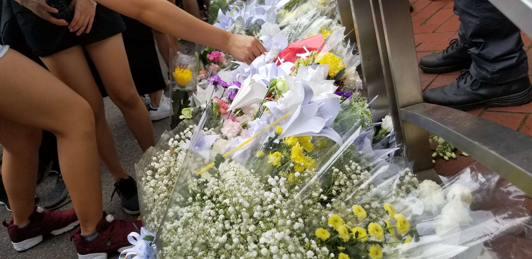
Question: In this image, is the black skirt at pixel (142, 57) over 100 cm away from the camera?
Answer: yes

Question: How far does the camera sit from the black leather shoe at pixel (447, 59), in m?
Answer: 1.645 m

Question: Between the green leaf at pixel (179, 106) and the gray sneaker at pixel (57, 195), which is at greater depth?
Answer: the gray sneaker

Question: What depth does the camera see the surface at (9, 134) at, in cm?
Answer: 116.8 cm

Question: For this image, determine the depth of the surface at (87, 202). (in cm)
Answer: 116.5 cm

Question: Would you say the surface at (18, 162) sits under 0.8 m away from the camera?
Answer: no

